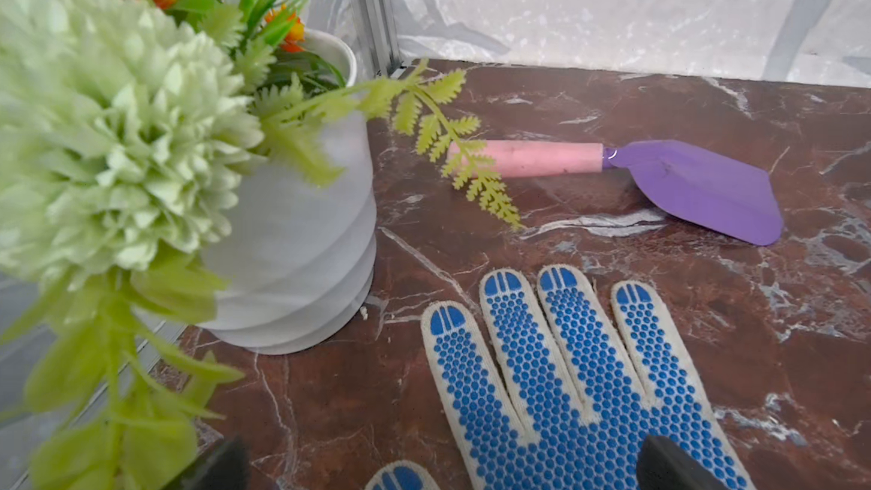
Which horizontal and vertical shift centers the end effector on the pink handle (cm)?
right by 5.5 cm and up by 0.9 cm

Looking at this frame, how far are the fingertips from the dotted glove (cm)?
~9.4 cm

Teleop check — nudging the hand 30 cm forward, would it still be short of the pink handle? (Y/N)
N

